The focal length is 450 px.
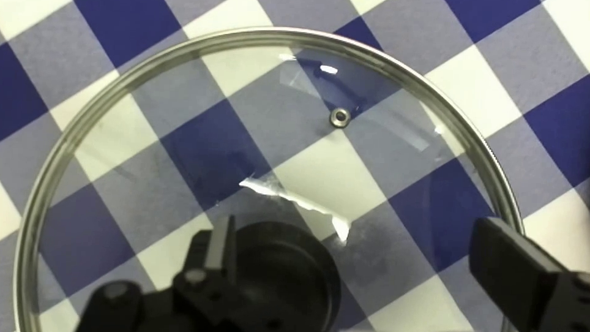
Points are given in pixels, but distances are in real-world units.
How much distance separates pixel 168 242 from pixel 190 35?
0.11 m

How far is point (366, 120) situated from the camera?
232 mm

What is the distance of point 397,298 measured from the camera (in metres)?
0.23

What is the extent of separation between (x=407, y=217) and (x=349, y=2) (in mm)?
114

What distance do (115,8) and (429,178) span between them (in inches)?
7.26

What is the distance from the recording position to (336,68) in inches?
9.12

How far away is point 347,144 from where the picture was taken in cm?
23.1

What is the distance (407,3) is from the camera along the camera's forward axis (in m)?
0.24

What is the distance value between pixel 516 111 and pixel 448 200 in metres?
0.06

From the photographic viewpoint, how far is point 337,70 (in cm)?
23.2

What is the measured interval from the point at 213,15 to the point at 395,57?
0.315 ft

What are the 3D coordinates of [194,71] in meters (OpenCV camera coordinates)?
(-0.052, -0.049, 0.231)

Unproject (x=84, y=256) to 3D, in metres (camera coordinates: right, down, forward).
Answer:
(-0.109, 0.047, 0.225)

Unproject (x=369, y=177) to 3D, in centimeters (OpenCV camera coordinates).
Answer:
(3.8, 0.6, 23.1)

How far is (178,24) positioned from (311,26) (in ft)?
0.23

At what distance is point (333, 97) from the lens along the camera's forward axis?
231mm

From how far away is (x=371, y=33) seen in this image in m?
0.24

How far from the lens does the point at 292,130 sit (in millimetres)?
230
